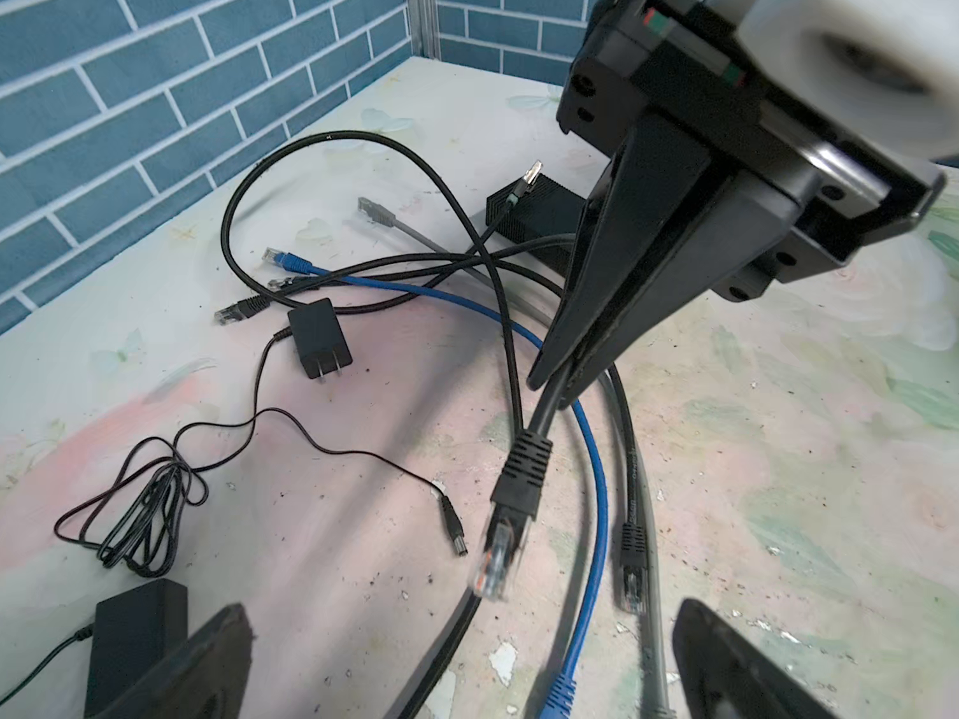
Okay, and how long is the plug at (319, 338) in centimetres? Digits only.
5.4
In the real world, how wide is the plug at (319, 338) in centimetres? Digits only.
3.4
